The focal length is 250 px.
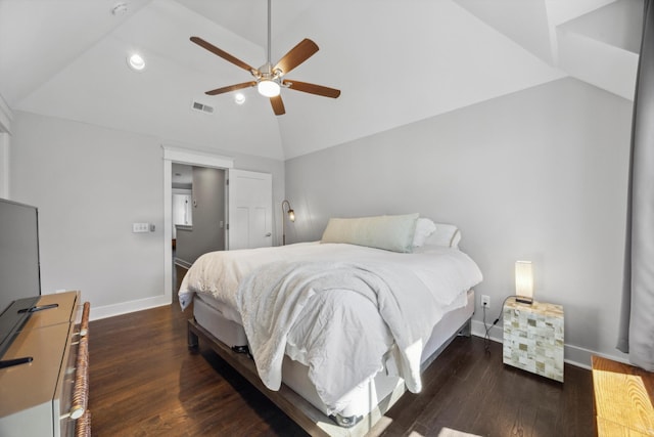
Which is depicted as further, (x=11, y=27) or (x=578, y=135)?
(x=578, y=135)

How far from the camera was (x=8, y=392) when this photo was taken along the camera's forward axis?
2.20 ft

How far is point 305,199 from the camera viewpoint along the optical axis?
466 centimetres

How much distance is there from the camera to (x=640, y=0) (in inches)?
51.4

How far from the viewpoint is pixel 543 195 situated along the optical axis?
2.25m

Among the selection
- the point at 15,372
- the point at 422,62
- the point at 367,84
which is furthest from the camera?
the point at 367,84

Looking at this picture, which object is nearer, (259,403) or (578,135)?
(259,403)

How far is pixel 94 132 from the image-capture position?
310 centimetres

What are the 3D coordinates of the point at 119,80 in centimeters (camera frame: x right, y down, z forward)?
(-241, -160, 294)

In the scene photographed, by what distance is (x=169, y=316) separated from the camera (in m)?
3.14

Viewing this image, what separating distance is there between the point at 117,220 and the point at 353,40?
358cm

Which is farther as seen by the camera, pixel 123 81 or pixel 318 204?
pixel 318 204

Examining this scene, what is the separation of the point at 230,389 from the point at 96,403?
82cm

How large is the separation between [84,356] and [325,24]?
134 inches

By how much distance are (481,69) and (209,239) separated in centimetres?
509

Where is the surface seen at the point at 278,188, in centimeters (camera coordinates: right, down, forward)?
(-96, -58, 502)

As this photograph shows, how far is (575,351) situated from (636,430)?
1549 mm

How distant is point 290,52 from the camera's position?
1930 mm

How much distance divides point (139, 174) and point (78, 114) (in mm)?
856

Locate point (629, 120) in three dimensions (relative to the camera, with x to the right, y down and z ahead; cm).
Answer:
(221, -72, 186)

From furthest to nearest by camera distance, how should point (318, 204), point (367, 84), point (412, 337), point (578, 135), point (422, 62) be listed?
point (318, 204) > point (367, 84) > point (422, 62) > point (578, 135) > point (412, 337)

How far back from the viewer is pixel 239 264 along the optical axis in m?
1.82

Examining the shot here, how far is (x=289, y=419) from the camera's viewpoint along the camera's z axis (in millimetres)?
1529
